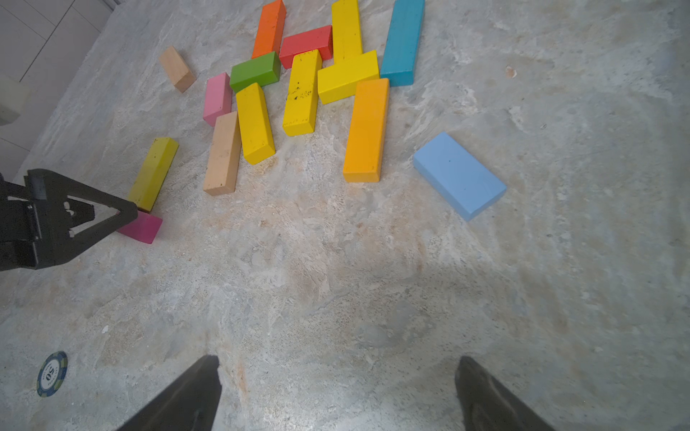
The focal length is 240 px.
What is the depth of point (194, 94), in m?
0.34
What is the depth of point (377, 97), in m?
0.21
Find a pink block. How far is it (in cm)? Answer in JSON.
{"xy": [219, 93], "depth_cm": 30.1}
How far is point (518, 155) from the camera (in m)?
0.18
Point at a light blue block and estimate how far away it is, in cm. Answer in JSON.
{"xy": [470, 187], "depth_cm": 16.6}
